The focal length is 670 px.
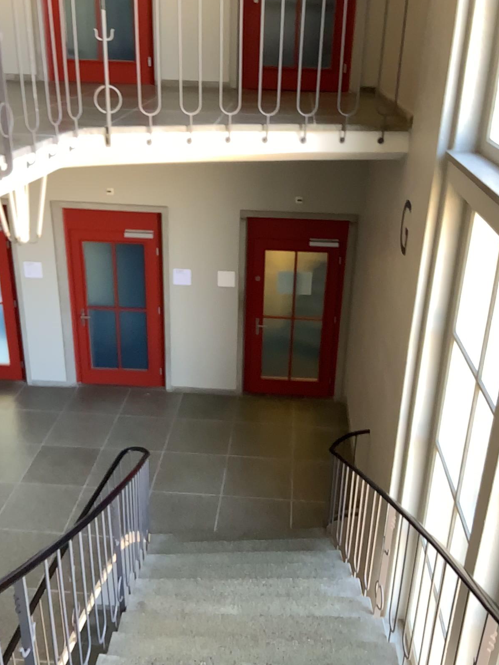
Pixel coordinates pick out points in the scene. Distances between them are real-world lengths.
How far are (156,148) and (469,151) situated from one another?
83.5 inches

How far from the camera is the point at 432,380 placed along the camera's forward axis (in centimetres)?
465

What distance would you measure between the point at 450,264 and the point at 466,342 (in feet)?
1.91

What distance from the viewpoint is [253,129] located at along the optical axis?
4.85m

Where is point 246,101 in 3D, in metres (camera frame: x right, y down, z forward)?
(-0.02, -1.68, 4.80)

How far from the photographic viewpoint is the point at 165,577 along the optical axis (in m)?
4.72

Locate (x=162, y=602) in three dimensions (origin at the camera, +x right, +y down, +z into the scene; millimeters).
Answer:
(-550, 1706, 4334)

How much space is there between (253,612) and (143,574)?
2.89ft

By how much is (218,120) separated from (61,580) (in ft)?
10.7

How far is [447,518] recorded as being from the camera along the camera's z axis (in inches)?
168

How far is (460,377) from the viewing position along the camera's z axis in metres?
4.20

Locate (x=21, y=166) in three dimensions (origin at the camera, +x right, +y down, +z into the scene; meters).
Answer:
(-1.31, -0.95, 3.82)

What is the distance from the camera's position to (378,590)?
4.42 metres

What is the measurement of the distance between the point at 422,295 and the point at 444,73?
4.82 ft

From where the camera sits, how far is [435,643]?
312cm

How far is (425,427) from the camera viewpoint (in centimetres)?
472

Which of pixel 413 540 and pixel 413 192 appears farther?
pixel 413 192

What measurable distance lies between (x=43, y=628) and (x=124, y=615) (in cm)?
152

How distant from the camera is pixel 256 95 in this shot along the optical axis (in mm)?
4757
